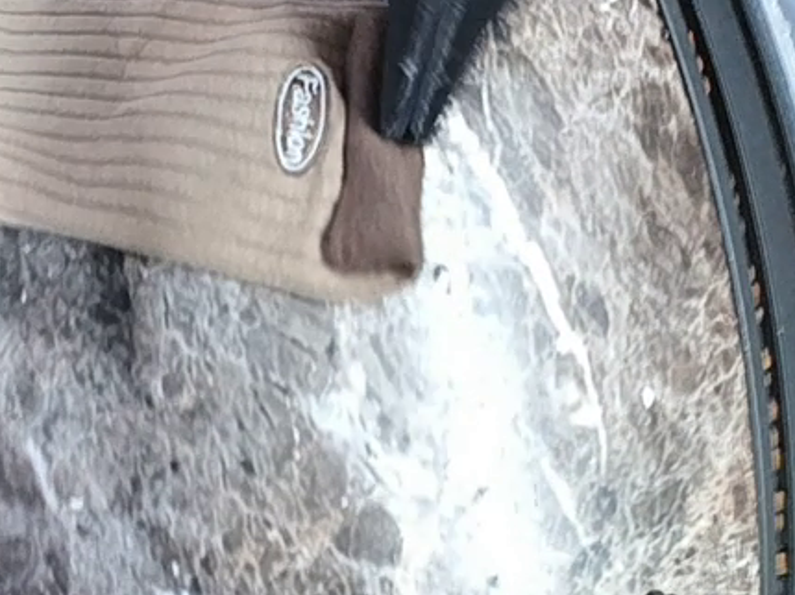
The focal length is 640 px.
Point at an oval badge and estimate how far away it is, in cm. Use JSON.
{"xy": [300, 126], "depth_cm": 15.4}
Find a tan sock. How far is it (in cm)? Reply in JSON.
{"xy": [185, 126], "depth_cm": 14.8}
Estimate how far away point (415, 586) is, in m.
0.152
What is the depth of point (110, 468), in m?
0.138
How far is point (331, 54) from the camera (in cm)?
15.6
